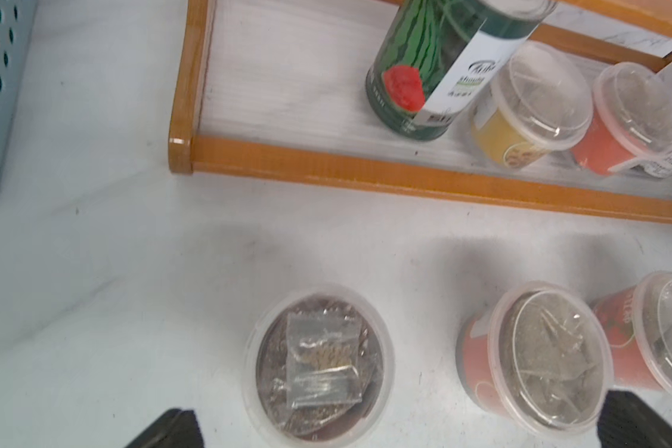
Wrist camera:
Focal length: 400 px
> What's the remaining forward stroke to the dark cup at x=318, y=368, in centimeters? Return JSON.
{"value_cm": 6.5}
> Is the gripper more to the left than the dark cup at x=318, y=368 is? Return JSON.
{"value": false}
